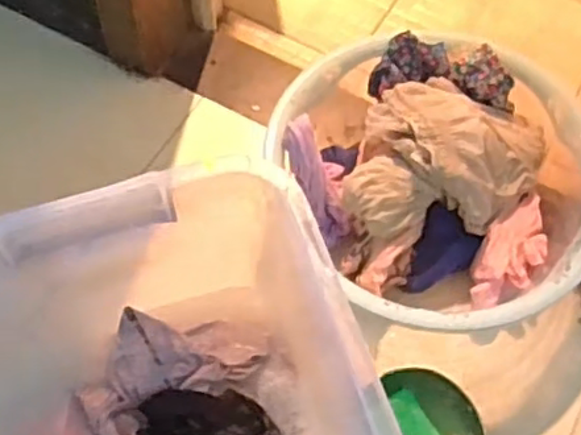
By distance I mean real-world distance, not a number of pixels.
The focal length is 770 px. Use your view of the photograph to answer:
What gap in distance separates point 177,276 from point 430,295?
0.292 metres

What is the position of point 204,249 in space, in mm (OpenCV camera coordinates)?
(-97, 37, 874)

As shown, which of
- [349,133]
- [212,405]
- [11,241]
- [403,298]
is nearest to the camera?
[11,241]

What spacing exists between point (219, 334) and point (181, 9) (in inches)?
18.26

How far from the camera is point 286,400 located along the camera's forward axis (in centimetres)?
73.5

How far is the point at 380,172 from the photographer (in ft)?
2.720

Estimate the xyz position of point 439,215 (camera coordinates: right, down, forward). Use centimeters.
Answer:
(17.2, -0.2, 87.9)

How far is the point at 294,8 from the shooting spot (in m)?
1.131

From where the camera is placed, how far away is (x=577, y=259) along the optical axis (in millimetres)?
791

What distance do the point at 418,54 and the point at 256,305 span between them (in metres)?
0.355

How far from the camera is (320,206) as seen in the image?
864 mm

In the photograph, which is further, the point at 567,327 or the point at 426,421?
the point at 567,327

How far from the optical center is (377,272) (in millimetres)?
846

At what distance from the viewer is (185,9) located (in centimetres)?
101.6

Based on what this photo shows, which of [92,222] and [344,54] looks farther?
[344,54]

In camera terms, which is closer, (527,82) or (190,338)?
(190,338)

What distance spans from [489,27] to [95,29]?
0.550 m

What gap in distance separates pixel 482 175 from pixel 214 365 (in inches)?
14.11

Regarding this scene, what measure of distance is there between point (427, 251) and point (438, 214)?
4.4 cm

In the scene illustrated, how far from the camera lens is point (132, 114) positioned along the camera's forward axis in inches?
40.90

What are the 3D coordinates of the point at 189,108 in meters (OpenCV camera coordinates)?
(-0.132, -0.142, 1.015)

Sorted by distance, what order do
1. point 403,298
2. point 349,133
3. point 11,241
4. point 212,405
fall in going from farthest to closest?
point 349,133 → point 403,298 → point 212,405 → point 11,241

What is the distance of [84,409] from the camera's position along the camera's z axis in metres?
0.724
